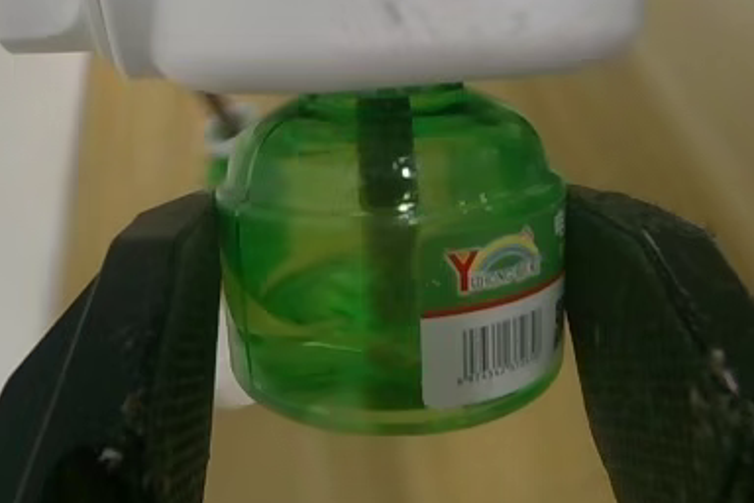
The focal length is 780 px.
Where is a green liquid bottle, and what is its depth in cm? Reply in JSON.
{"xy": [391, 274], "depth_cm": 8.5}
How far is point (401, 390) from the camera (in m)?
0.089
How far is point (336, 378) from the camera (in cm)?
9.0
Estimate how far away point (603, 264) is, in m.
0.087
